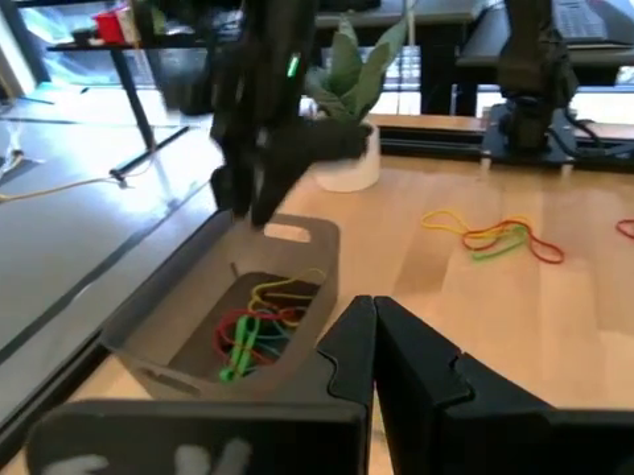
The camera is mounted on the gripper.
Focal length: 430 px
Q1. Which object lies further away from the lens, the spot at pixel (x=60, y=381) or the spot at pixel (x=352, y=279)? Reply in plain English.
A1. The spot at pixel (x=352, y=279) is the farther one.

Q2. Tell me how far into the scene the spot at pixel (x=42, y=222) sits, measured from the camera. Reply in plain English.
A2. It's 2.436 m away.

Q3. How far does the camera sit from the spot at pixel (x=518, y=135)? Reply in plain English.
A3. That's 0.613 m.

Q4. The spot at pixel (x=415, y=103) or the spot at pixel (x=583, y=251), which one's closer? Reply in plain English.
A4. Should be the spot at pixel (x=583, y=251).

